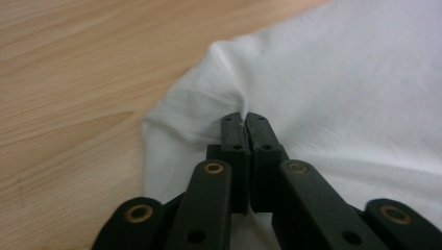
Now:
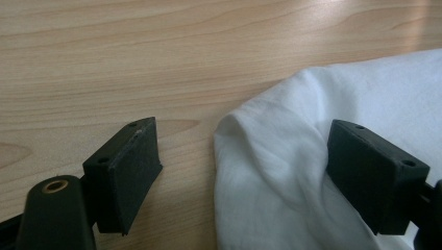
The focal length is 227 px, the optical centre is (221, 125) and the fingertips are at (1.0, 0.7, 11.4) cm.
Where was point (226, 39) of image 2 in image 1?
[153, 33]
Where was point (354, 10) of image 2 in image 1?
out of view
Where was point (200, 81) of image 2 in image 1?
[132, 77]
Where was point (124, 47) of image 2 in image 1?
[63, 63]
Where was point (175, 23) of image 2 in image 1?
[106, 31]
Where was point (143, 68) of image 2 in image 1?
[81, 77]
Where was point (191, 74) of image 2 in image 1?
[123, 73]
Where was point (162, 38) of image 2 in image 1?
[95, 47]
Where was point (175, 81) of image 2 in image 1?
[110, 82]
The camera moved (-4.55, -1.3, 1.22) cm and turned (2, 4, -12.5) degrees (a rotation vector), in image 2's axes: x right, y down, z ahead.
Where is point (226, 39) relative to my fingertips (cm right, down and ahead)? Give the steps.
Same point in image 1: (153, 33)
Lens distortion: small
Corrected for the turn = (153, 33) rotated by (-2, -4, 12.5) degrees = (158, 26)
Disparity in x = 158 - 226 = -68 px
Pixels from centre = 158 - 221 = -63 px
Depth = (focal length · move right - pixels from centre · move ahead) / disparity = (227 · (-4.55) - (-63) · 1.22) / (-68) = (-1032.85 - (-76.86)) / (-68) = -955.99 / (-68) = 14.1 cm
Right of the camera = (x - centre x) · depth / focal length = (226 - 221) · 14.1 / 227 = 0.3 cm
Down from the camera = (y - centre y) · depth / focal length = (39 - 125) · 14.1 / 227 = -5.3 cm
Offset = (right, down, depth) - fingertips = (0.3, -5.3, 14.1) - (1.0, 0.7, 11.4) = (-0.7, -6.0, 2.7) cm
Between the fingers? no
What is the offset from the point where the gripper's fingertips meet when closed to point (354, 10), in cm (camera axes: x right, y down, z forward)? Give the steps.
Same point in image 1: out of view, so can't triangulate
Depth by eye ≈ 17.7 cm
Right of the camera ≈ 10.6 cm
Down from the camera ≈ -9.0 cm
Offset = (right, down, depth) - fingertips = (10.6, -9.0, 17.7) - (1.0, 0.7, 11.4) = (9.6, -9.7, 6.3) cm
Between the fingers? no
